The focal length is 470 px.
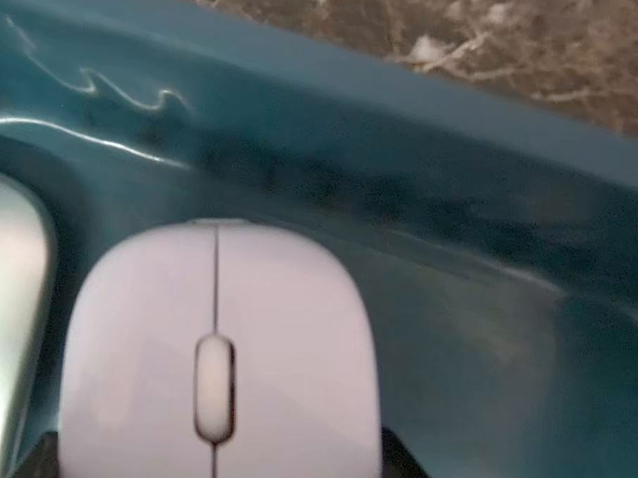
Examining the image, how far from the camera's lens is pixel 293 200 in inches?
4.84

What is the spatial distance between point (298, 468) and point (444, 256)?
7.0 centimetres

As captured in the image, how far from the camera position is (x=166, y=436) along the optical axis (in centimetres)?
7.5

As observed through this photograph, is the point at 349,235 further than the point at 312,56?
Yes

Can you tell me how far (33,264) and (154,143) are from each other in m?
0.039

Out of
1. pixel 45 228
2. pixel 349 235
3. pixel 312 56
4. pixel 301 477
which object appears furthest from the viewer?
pixel 349 235

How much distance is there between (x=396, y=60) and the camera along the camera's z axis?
127 mm

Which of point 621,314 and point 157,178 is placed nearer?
point 157,178

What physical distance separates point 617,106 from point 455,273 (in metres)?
0.057

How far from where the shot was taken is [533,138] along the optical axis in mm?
64

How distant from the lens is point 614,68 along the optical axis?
0.454 ft

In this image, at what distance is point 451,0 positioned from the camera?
0.128 metres

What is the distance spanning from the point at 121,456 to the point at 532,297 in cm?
10.9

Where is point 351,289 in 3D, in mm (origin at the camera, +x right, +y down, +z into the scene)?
(5, 8, 90)

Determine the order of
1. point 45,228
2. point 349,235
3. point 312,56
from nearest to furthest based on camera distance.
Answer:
1. point 312,56
2. point 45,228
3. point 349,235

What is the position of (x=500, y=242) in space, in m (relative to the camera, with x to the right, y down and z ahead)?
(0.042, 0.000, 0.130)

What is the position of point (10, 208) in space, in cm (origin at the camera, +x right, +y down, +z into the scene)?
(-7.1, -0.6, 9.7)

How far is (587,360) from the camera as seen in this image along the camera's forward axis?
14.4 cm

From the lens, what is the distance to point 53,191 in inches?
4.33

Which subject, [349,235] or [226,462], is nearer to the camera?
[226,462]

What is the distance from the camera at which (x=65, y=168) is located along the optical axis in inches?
4.33

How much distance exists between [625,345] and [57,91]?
0.153m

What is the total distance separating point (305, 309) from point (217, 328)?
1.6 centimetres
